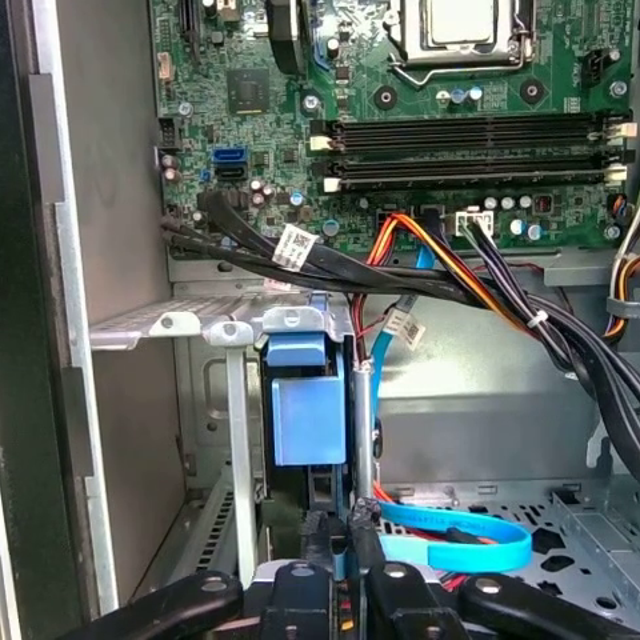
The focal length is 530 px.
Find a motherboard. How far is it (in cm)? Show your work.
Location: (335, 114)
Edges: (160, 127), (634, 127)
Span in pixels = 634 - 160 = 474 px
Real span: about 23.8 cm
Depth = focal length * real span / span in pixels = 530 * 23.8 / 474 = 26.6 cm
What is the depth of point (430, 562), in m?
0.155
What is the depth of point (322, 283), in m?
0.229
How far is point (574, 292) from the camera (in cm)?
29.5
